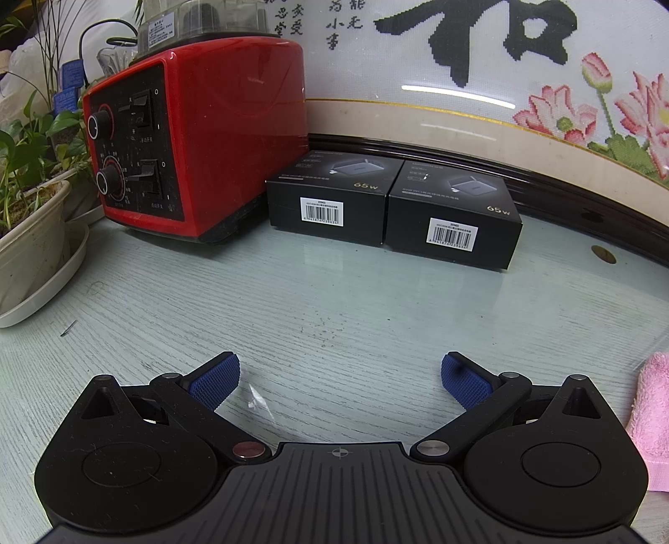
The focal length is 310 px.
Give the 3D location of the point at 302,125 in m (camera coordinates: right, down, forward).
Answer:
(-0.040, -0.163, 0.293)

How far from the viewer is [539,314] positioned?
187 mm

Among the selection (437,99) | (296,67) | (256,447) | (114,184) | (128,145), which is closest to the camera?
(256,447)

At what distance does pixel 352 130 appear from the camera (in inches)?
13.49

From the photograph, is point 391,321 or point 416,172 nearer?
point 391,321

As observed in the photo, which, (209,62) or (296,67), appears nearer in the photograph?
(209,62)

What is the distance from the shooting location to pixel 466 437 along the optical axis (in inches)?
2.50

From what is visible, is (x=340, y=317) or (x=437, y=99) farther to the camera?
(x=437, y=99)

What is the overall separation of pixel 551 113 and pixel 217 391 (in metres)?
0.385

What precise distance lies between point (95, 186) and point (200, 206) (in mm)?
224

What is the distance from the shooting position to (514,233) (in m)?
0.199

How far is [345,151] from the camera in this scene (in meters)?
0.347

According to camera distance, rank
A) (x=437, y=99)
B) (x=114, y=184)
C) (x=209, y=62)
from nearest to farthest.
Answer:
(x=209, y=62) < (x=114, y=184) < (x=437, y=99)

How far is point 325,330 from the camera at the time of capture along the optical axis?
0.181m

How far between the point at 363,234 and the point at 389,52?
235 mm

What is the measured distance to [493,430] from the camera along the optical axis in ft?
0.226

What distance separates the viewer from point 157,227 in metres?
0.217

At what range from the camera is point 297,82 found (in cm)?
25.8

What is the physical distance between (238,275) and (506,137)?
305mm

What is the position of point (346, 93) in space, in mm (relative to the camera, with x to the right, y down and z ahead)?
(7, -227, 325)

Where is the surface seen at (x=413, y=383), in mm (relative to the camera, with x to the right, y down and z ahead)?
(37, 52, 152)

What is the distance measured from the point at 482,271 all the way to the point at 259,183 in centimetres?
19.5

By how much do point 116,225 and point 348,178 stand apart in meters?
0.274
